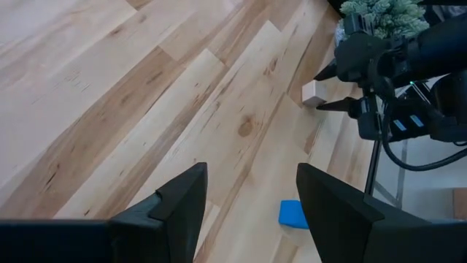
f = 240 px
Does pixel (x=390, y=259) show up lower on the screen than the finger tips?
yes
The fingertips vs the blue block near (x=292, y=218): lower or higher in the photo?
higher
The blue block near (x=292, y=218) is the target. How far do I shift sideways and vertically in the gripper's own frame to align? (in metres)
0.061 m to the right, 0.144 m down
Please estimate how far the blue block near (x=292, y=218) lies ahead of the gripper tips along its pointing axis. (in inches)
5.6 in
